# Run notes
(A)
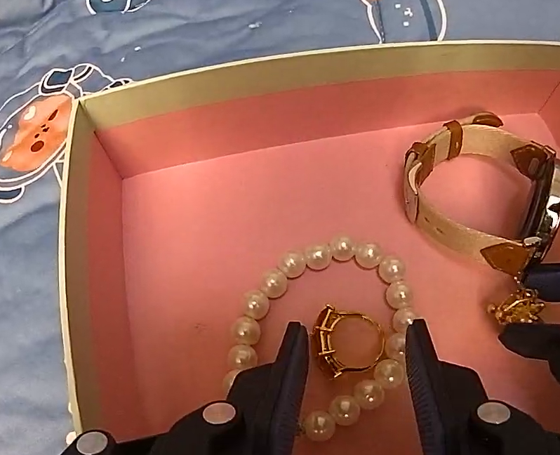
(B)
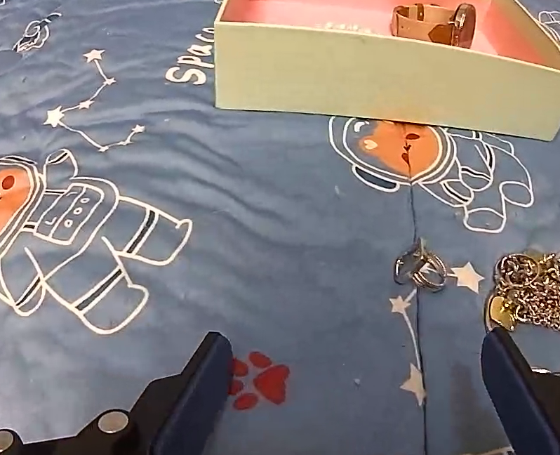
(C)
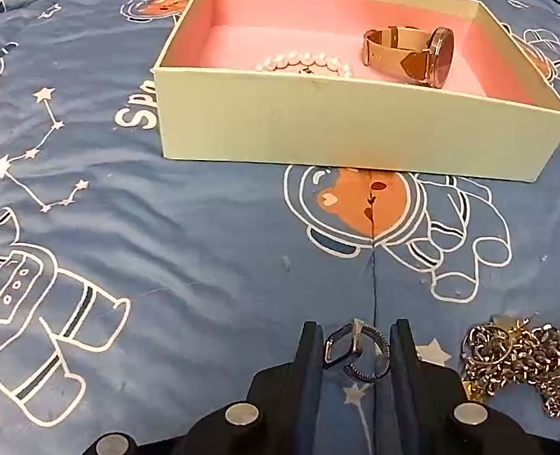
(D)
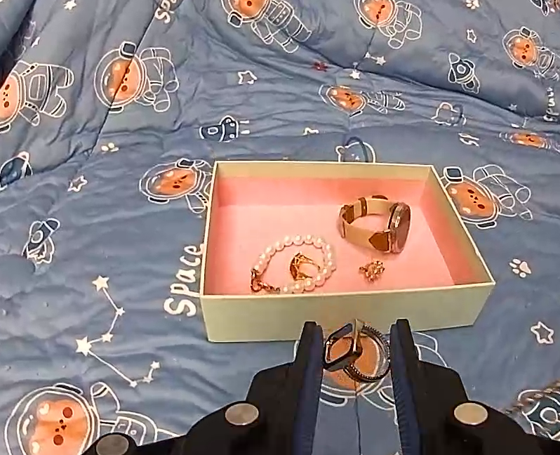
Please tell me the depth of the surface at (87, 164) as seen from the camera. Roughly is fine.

43 centimetres

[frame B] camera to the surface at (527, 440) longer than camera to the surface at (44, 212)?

No

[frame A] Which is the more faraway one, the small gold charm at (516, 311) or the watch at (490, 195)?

The watch

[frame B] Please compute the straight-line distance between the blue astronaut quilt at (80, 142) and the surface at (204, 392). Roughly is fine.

15 centimetres

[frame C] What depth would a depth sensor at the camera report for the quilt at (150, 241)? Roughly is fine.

16 centimetres

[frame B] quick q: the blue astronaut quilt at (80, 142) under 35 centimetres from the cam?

Yes

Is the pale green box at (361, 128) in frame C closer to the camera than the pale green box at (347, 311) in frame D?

Yes

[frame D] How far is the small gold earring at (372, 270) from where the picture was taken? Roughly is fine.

34 centimetres

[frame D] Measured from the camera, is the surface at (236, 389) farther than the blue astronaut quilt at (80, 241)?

No

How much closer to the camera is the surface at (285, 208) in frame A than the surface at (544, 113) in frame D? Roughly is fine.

39 centimetres

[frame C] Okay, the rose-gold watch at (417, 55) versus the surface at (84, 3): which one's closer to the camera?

The rose-gold watch at (417, 55)

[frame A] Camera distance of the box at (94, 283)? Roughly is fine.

12 centimetres

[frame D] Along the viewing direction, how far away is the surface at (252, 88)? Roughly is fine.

53 centimetres

